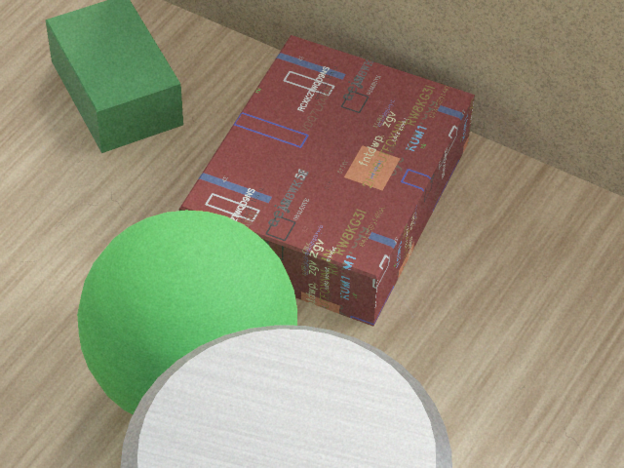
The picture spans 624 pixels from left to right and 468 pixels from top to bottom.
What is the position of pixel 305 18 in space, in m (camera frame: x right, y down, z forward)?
(-0.002, -0.075, 0.580)

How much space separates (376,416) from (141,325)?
4.06 inches

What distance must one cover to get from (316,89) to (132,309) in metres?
0.128

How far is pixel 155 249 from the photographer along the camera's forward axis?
0.462 metres

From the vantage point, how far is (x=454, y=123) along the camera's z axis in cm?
54.3

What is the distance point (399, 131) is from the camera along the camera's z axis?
540 millimetres

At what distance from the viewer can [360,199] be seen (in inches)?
20.56

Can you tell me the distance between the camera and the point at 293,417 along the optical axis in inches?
14.67

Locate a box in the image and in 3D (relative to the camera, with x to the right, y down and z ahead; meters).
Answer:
[337,171], at (0.008, -0.020, 0.529)

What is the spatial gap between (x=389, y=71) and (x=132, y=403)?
156 mm

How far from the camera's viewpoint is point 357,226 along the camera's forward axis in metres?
0.515

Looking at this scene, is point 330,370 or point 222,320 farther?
point 222,320

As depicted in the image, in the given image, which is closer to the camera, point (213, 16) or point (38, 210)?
point (38, 210)

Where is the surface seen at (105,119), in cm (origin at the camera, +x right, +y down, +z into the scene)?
(-6.9, -3.8, 55.5)

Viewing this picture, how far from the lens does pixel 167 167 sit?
0.564m

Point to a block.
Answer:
(115, 73)

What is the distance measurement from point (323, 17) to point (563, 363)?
0.149m

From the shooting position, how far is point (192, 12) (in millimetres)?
610

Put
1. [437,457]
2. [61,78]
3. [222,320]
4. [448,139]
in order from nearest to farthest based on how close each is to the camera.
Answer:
[437,457] < [222,320] < [448,139] < [61,78]
